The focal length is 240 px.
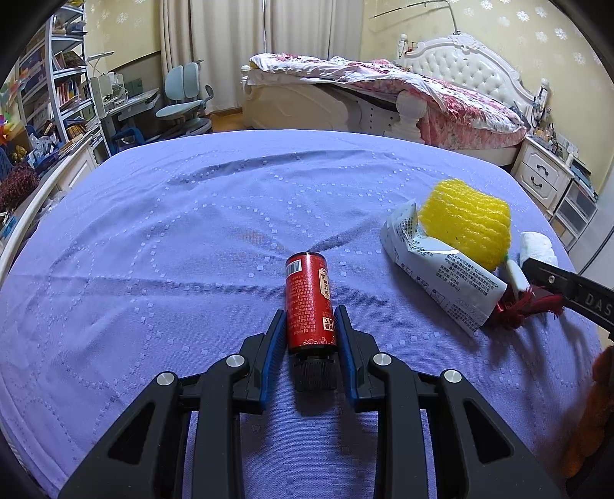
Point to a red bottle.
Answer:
(309, 303)

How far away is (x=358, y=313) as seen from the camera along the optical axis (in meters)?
0.129

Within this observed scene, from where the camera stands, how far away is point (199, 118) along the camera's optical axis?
188.7 cm

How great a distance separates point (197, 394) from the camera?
0.202 ft

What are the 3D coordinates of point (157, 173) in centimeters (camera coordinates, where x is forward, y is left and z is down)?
(23.8, 19.0, -10.6)

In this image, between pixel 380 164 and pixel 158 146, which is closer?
pixel 380 164

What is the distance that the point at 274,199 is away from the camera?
0.197 meters

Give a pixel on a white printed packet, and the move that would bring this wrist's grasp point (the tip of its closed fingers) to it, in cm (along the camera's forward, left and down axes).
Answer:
(441, 268), offset (-1.3, -7.5, -2.9)

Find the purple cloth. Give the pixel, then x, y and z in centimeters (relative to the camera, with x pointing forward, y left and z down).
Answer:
(172, 238), at (16.5, 10.8, -1.6)

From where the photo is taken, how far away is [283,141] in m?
0.279

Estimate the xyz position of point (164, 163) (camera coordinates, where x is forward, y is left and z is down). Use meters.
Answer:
(0.256, 0.195, -0.127)

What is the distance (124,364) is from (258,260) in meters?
0.113

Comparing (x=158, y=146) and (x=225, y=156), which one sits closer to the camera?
(x=225, y=156)

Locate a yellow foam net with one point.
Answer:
(466, 226)

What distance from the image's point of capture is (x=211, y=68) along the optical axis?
1765mm

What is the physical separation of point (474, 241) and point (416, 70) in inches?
120.98

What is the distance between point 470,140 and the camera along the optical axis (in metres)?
0.790

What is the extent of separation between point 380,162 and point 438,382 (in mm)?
244

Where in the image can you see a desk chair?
(184, 100)

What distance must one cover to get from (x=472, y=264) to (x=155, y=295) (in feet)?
0.638

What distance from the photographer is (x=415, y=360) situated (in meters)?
0.110

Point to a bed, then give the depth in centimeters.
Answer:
[383,96], 56.7 centimeters

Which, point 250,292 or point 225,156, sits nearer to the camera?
point 250,292
